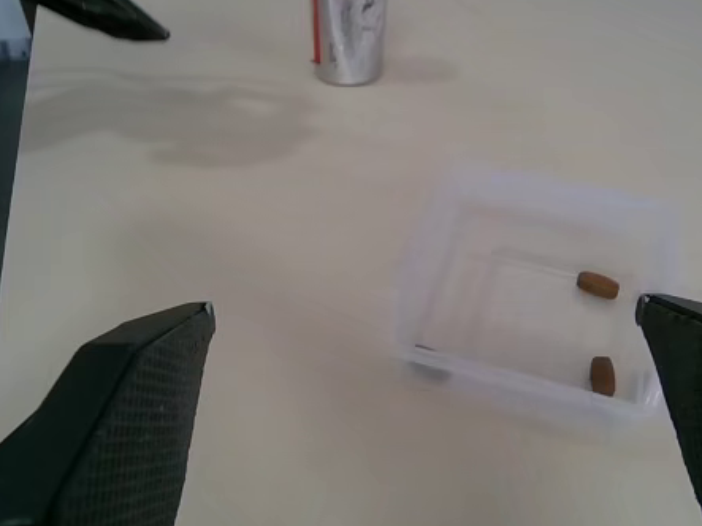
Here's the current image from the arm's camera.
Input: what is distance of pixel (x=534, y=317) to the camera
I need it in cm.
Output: It's about 27.1 cm away.
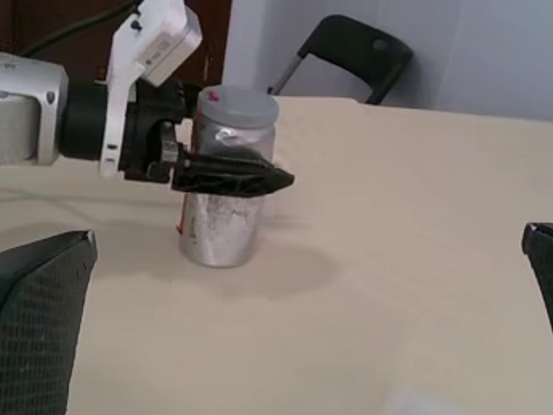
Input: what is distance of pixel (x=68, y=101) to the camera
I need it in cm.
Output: It's about 34.3 cm away.
